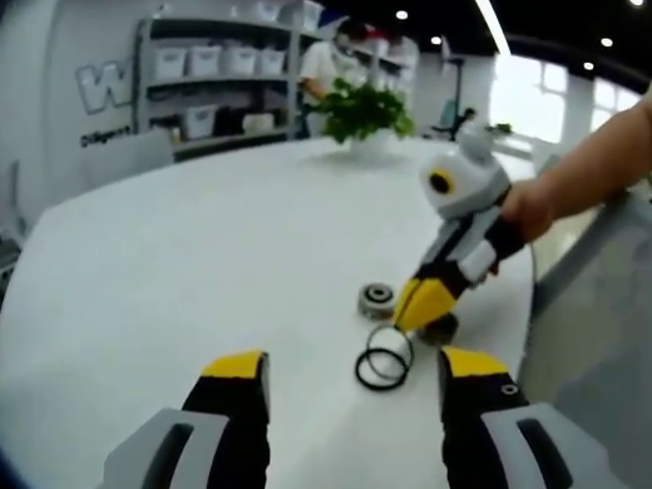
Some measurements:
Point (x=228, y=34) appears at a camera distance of 1.78 m.
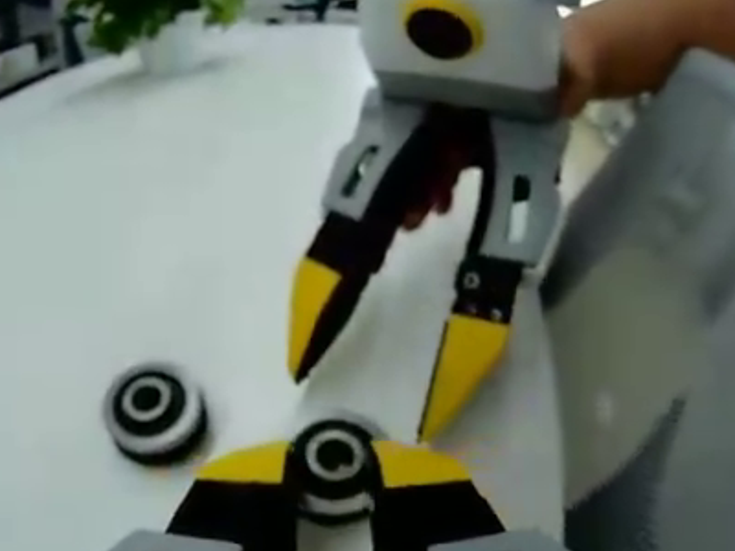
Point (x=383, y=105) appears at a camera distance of 0.16 m.
